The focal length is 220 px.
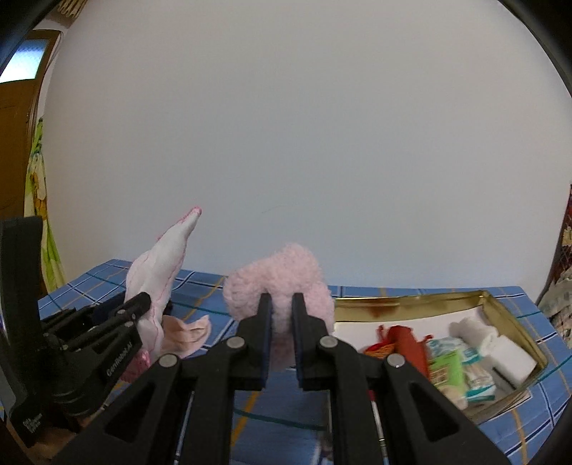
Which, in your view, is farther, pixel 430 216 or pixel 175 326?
pixel 430 216

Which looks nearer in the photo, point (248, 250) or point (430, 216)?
point (430, 216)

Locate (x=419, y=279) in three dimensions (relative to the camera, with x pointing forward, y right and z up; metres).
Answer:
(0.350, 0.264, -0.065)

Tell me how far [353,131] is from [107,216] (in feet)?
2.209

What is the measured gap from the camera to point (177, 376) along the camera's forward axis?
63 millimetres

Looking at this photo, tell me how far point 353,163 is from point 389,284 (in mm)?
224

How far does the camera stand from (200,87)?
33.7cm

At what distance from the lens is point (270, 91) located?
0.314m

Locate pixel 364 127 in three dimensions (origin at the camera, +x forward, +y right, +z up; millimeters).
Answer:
(297, 136, 185)

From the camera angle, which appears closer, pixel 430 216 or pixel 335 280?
pixel 430 216

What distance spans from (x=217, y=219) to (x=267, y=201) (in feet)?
0.358

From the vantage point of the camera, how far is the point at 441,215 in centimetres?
30.6

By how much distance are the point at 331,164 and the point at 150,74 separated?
0.480 m

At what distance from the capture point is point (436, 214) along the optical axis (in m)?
0.307

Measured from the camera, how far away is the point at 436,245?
1.062 feet

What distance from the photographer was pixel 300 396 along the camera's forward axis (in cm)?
17.7

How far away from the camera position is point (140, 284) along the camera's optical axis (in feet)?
0.602
